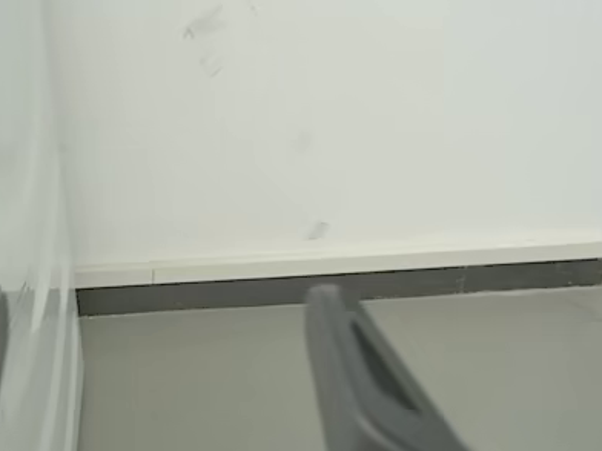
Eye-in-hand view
What's the depth to the spot at pixel <214, 390>?
1) 47 cm 2) 13 cm 3) 87 cm 4) 25 cm
3) 87 cm
What's the depth to the spot at pixel <453, 26>?
1) 63 cm 2) 90 cm 3) 45 cm 4) 129 cm
2) 90 cm
What's the depth to the spot at pixel <178, 82>?
1) 835 cm 2) 394 cm 3) 185 cm 4) 87 cm
4) 87 cm
What's the depth to the spot at pixel <424, 154>?
1) 53 cm 2) 97 cm
2) 97 cm
What's the depth to the spot at pixel <232, 244>?
1) 30 cm 2) 178 cm 3) 98 cm 4) 54 cm
3) 98 cm
What's the depth to the spot at pixel <286, 279>?
1) 100 cm 2) 257 cm 3) 161 cm 4) 412 cm
1) 100 cm
From this vantage point, how far off is the spot at pixel <68, 36>?
1) 83 cm 2) 129 cm
1) 83 cm
Estimate, in the real 3D scene, the distance from the spot at pixel <232, 244> to the spot at pixel <68, 36>.
1) 33 cm 2) 47 cm 3) 23 cm 4) 16 cm
1) 33 cm
